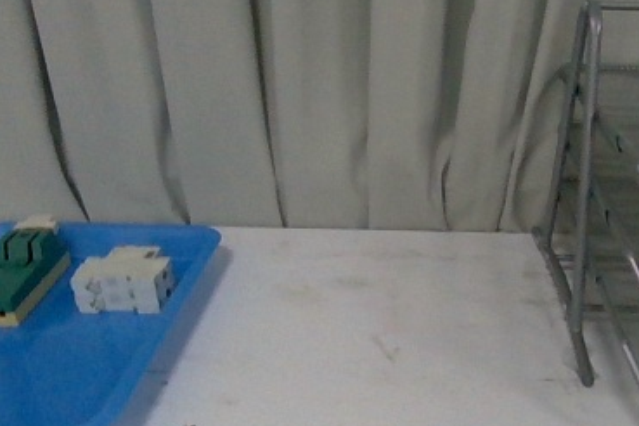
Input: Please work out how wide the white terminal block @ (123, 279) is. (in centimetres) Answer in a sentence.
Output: The estimated width of the white terminal block @ (123, 279) is 8.4 cm.
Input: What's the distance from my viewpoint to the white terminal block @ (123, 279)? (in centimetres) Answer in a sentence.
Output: The distance from the camera to the white terminal block @ (123, 279) is 58.6 cm.
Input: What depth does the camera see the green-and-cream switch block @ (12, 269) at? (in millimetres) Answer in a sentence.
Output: From the lens, the green-and-cream switch block @ (12, 269) is about 611 mm away.
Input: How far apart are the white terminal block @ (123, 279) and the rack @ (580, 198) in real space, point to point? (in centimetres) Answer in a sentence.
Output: The rack @ (580, 198) lies at a distance from the white terminal block @ (123, 279) of about 38.6 cm.
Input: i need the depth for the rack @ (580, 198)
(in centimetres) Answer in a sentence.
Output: The rack @ (580, 198) appears at a camera distance of 54.5 cm.
